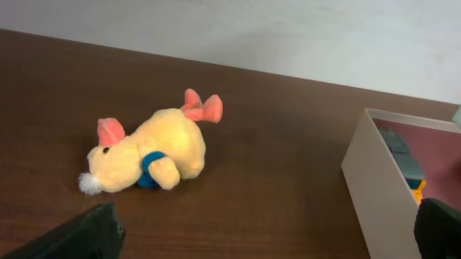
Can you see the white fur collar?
No.
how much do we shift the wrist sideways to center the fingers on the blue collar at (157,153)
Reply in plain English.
Probably 0.110 meters to the left.
